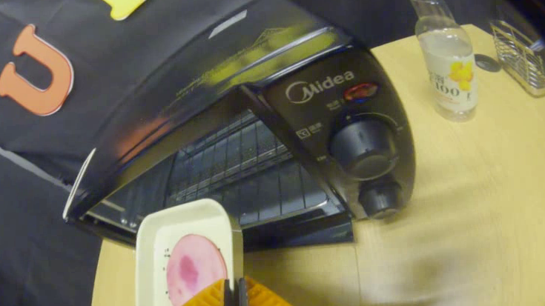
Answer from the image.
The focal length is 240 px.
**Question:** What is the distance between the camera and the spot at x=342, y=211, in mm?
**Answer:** 212 millimeters

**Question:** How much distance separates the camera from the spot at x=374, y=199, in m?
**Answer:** 0.165 meters

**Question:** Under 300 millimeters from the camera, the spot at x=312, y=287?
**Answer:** Yes

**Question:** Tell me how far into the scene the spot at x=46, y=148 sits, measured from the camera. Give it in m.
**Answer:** 0.514 meters

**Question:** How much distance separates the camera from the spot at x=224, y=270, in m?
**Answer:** 0.138 meters

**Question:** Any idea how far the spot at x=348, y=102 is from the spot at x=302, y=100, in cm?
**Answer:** 2.2 centimeters

